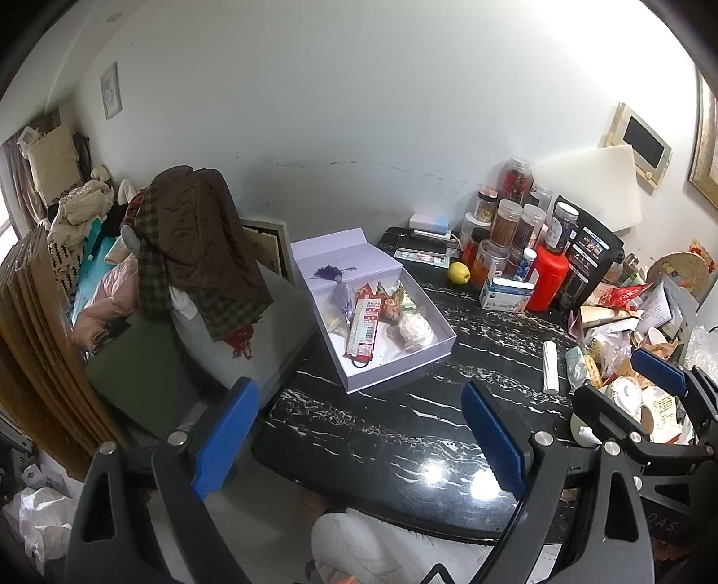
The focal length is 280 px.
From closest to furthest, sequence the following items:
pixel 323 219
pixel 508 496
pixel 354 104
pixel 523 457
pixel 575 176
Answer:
pixel 523 457, pixel 508 496, pixel 575 176, pixel 354 104, pixel 323 219

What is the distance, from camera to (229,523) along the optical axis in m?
0.773

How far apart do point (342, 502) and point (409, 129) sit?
85.2 cm

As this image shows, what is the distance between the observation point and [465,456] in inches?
14.88

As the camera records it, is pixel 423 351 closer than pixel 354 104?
Yes

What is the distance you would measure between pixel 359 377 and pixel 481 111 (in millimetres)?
690

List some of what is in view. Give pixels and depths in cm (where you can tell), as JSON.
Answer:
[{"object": "red-and-white packet", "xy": [365, 330], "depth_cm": 52.3}, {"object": "red bottle", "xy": [548, 279], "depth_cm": 52.5}, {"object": "table", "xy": [404, 431], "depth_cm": 41.6}, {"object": "box", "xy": [395, 359]}, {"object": "brown jacket", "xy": [202, 234], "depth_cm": 80.0}, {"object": "yellow lemon", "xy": [458, 272], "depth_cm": 63.5}]

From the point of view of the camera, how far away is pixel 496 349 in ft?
1.731

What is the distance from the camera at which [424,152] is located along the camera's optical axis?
670 mm

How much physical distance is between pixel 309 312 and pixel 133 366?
713 millimetres

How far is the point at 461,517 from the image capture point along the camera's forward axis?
305 mm

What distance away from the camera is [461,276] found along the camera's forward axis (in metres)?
0.633

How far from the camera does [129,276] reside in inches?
29.99

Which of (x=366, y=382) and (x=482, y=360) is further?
(x=482, y=360)

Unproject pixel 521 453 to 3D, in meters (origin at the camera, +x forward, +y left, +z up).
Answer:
(0.064, -0.049, -0.045)

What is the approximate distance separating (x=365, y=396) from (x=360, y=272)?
0.885 feet

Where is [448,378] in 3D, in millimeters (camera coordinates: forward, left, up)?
(485, -171, -140)

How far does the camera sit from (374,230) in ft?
3.004
